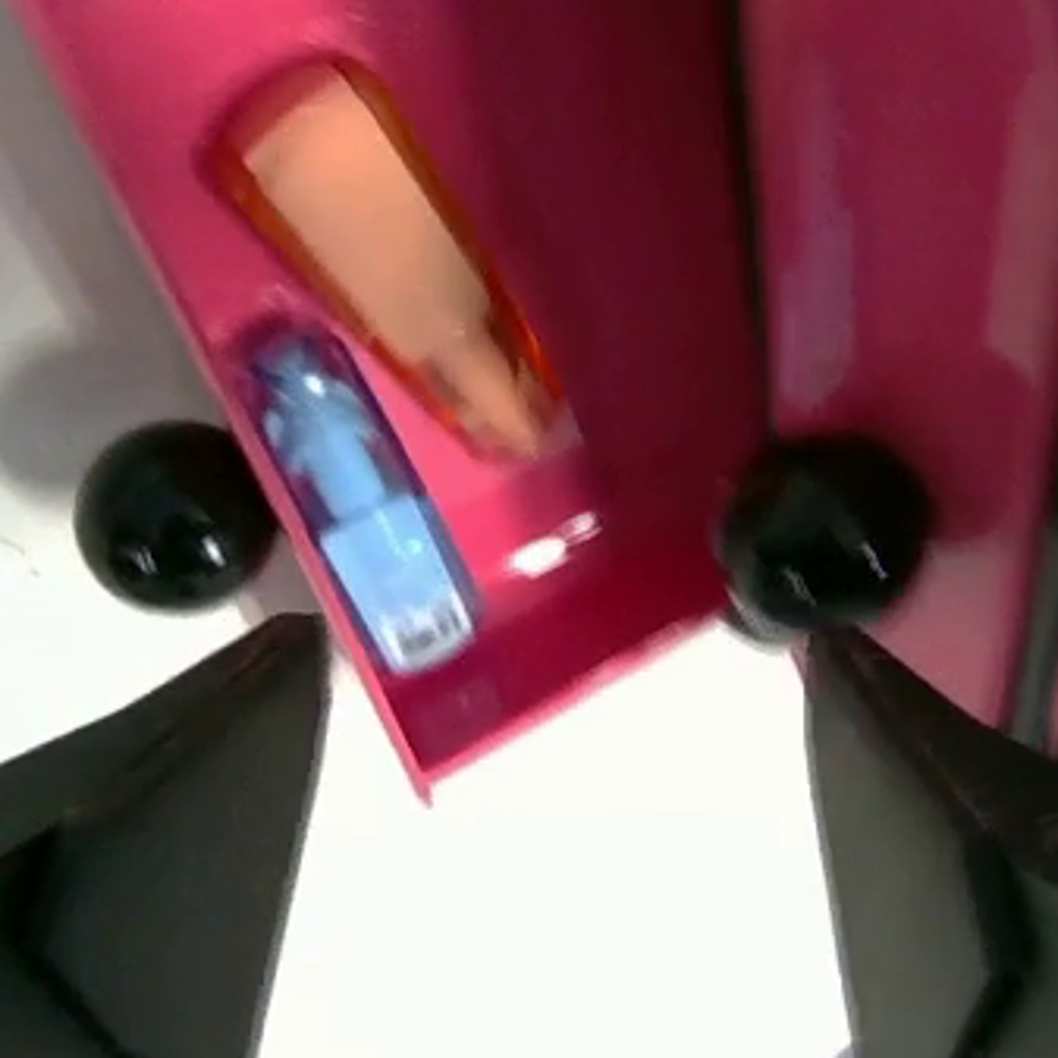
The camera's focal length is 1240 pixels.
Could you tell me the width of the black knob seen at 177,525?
2.7 cm

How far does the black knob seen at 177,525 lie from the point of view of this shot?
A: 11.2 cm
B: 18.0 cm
B

